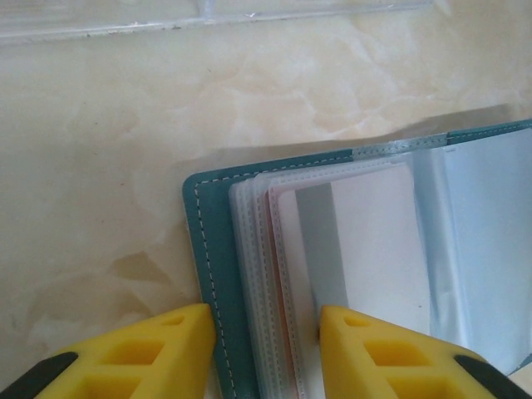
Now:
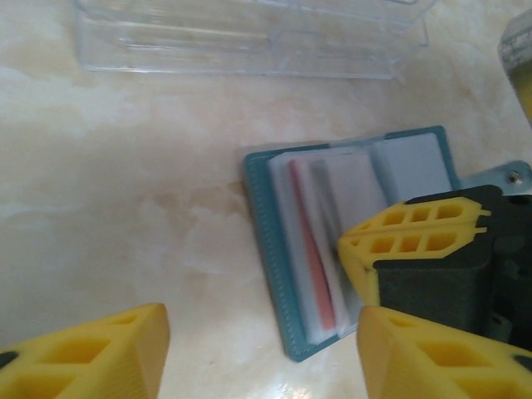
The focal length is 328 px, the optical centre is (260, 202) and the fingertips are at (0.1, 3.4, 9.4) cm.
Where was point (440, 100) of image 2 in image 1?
[509, 38]
